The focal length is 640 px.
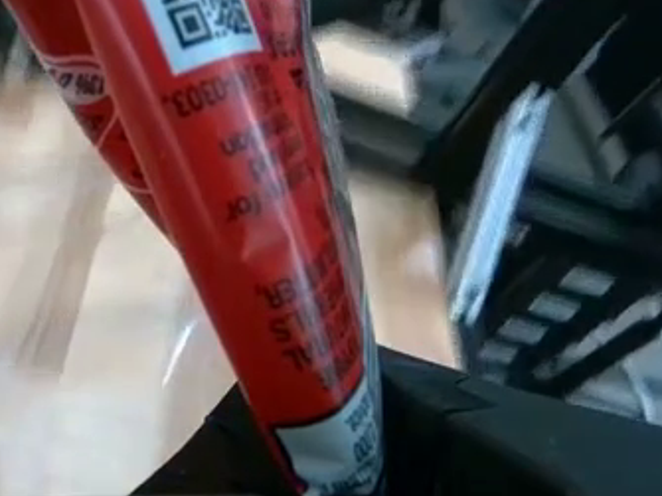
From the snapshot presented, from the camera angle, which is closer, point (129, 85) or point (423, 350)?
point (129, 85)

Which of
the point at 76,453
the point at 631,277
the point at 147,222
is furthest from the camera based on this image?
the point at 631,277

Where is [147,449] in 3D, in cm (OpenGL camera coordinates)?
(-8.3, -9.1, -27.7)

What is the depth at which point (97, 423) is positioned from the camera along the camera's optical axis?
10.87 inches

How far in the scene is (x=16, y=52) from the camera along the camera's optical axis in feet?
1.315

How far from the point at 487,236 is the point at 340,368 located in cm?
40.2

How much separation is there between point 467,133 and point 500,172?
0.138ft

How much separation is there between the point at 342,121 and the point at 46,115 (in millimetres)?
213

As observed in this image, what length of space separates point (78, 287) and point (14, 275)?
3.1cm

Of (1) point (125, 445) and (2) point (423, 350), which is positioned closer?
(1) point (125, 445)

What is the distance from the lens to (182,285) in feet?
1.136

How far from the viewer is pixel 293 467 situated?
6.3cm

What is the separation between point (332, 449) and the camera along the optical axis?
65mm

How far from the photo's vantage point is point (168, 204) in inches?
2.23

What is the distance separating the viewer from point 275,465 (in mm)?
63

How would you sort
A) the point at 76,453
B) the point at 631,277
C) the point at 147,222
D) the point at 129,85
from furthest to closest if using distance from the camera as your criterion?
the point at 631,277 → the point at 147,222 → the point at 76,453 → the point at 129,85

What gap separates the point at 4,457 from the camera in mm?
249

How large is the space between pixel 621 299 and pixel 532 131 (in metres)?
0.221

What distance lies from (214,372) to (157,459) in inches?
2.23

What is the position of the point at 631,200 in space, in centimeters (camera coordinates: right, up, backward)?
(24.8, 3.9, -56.8)

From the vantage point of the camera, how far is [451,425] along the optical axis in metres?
0.063

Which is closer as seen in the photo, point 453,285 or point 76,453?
point 76,453

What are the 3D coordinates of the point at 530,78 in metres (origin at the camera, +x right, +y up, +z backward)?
(0.128, 0.111, -0.437)
